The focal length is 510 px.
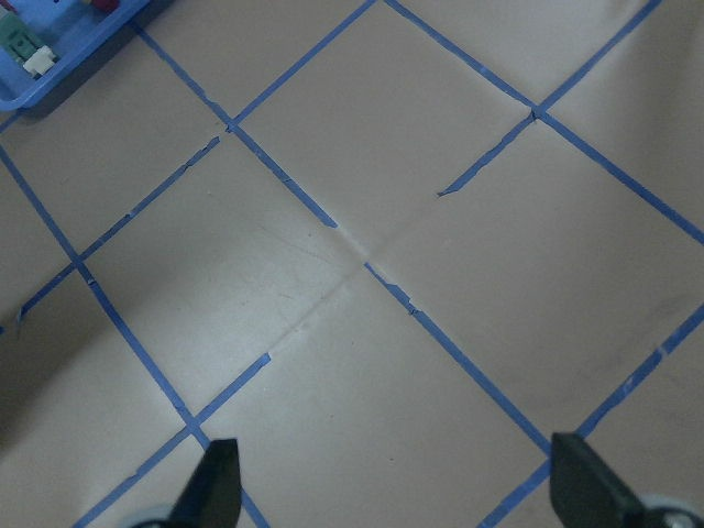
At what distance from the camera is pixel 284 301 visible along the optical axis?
52.9 cm

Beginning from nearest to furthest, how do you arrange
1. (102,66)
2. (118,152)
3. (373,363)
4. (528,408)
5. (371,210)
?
(528,408) < (373,363) < (371,210) < (118,152) < (102,66)

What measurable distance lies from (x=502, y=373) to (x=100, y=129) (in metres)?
0.550

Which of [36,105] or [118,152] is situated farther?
[36,105]

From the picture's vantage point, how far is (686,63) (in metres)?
0.522

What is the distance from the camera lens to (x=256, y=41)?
2.063ft

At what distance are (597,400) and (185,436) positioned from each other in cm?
39.0

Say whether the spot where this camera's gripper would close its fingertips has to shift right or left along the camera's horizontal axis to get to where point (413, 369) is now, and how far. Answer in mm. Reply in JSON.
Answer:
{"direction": "right", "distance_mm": 44}

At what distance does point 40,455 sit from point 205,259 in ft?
0.868

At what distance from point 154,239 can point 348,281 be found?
230mm

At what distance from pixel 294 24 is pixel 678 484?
0.621 meters

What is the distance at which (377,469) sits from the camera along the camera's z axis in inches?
18.43

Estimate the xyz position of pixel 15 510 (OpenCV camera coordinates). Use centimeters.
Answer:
(-34.6, 25.3, 51.8)

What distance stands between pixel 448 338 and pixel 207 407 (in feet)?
0.816

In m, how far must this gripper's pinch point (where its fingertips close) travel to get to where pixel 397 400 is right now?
0.331

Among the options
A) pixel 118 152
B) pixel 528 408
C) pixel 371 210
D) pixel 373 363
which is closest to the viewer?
pixel 528 408

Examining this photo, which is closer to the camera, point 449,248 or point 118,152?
point 449,248

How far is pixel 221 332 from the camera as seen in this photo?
1.744 feet

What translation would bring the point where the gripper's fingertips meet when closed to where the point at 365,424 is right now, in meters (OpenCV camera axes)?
(-0.001, 0.093, 0.321)

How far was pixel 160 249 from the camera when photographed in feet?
1.877

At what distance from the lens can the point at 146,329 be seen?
54.8 centimetres

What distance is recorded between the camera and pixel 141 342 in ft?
1.788

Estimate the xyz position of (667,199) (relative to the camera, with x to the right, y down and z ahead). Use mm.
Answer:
(300, -62, 489)

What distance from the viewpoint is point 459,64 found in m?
0.570

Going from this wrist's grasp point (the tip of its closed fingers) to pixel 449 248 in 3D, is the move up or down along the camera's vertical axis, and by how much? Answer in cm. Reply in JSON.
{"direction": "up", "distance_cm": 7.4}

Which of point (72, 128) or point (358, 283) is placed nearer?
point (358, 283)

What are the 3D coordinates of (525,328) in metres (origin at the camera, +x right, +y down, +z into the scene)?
(0.160, 0.060, 0.480)
